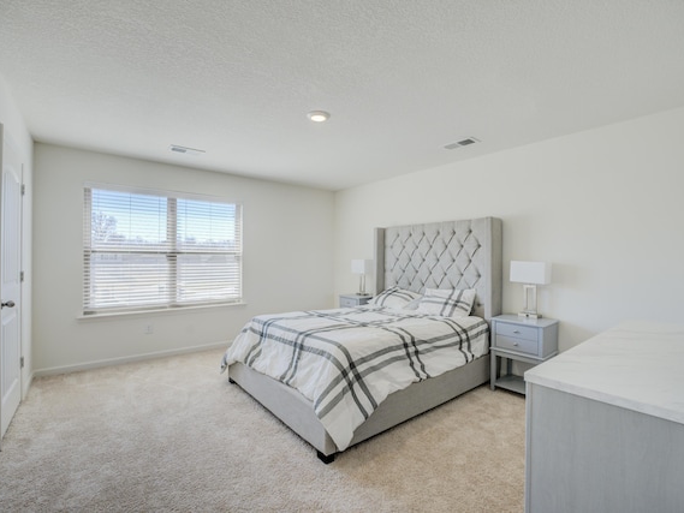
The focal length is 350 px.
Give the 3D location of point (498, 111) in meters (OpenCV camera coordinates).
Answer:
(1.29, -1.20, 2.84)

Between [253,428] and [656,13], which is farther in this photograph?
[253,428]

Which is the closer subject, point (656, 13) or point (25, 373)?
point (656, 13)

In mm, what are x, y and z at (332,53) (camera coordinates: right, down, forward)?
(-55, -1222, 2093)

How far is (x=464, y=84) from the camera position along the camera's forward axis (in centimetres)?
242

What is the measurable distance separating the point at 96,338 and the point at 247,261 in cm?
204

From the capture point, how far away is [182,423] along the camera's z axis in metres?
2.78

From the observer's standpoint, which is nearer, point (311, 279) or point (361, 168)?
point (361, 168)

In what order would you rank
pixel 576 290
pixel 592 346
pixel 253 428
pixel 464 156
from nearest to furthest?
pixel 592 346 → pixel 253 428 → pixel 576 290 → pixel 464 156

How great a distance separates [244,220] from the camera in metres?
5.25

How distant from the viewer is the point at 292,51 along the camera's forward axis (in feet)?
6.81

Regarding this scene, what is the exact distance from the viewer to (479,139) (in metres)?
3.52

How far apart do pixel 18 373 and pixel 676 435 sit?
171 inches

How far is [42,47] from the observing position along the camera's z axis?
210 centimetres

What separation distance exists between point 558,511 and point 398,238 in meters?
3.86

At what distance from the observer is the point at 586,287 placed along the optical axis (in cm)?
323

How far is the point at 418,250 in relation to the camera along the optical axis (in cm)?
455

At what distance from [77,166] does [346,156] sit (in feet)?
10.1

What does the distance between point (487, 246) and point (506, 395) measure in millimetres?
1500

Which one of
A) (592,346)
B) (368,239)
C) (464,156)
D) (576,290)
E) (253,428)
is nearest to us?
(592,346)

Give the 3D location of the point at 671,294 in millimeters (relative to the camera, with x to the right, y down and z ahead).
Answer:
(2674, 310, 2759)

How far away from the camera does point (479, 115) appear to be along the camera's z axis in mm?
2943

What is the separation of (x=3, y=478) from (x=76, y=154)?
10.8ft
